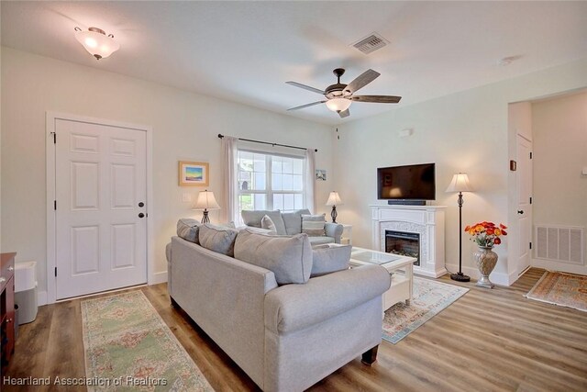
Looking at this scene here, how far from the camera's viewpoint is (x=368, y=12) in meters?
2.22

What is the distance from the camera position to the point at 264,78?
347 cm

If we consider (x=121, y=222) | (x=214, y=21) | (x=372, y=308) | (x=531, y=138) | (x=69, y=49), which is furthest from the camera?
(x=531, y=138)

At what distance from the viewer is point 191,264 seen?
2.33 metres

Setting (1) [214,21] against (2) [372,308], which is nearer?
(2) [372,308]

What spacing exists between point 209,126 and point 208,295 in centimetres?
282

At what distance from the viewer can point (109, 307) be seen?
9.29 feet

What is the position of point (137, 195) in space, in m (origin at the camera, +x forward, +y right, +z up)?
(3.49, -2.02, 0.01)

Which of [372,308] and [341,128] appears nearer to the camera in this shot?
[372,308]

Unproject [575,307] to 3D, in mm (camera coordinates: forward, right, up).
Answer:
(2799, 2924, -1151)

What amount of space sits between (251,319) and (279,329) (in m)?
0.28

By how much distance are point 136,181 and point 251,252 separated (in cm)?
252

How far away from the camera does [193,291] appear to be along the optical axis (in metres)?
2.30

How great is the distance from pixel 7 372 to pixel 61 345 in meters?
0.36

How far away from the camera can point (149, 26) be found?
7.85 ft

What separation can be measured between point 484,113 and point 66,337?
5.31m

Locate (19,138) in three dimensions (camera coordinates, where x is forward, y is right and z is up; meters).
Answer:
(2.80, -2.84, 0.60)

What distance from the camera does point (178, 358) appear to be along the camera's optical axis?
1.94 meters

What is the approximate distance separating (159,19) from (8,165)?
2166 millimetres

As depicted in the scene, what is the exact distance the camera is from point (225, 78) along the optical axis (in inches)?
136

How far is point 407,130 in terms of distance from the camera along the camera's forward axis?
4.58 metres

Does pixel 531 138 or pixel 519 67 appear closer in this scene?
pixel 519 67

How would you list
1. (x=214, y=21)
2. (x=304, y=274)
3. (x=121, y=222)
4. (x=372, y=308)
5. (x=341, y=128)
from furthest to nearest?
(x=341, y=128), (x=121, y=222), (x=214, y=21), (x=372, y=308), (x=304, y=274)
